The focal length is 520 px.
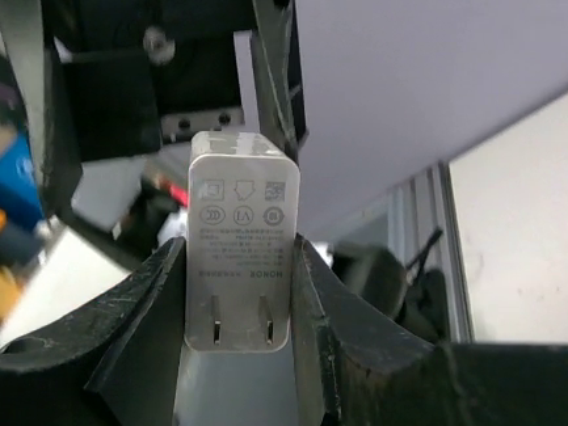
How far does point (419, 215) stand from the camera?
71.7 centimetres

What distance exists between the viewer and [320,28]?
64.4 cm

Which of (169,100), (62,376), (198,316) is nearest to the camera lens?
(62,376)

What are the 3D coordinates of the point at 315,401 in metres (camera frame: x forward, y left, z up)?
(0.088, -0.005, -0.031)

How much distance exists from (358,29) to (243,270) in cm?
56.8

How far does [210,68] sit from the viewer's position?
0.247m

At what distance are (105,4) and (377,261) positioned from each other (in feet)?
1.147

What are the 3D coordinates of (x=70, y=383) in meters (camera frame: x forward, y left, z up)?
(0.060, 0.025, -0.020)

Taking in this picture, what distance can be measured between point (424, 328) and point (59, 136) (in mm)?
449

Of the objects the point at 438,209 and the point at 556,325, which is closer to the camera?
the point at 556,325

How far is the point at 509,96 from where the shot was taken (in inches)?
26.45

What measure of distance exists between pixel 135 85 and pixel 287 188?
129mm

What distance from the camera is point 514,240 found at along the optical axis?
1.877 ft

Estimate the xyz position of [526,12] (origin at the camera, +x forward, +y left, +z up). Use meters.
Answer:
(0.599, -0.282, 0.234)

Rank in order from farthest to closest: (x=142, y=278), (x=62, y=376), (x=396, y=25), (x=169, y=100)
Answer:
(x=396, y=25) > (x=169, y=100) > (x=142, y=278) > (x=62, y=376)

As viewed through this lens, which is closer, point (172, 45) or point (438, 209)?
point (172, 45)

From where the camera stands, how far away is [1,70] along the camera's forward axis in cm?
84.5

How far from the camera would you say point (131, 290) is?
0.101 metres

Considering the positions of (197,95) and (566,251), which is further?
(566,251)

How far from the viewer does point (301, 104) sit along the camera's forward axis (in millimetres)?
193

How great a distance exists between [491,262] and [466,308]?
0.194 ft

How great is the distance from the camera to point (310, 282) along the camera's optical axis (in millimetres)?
108

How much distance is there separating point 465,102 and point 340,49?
18.1 cm
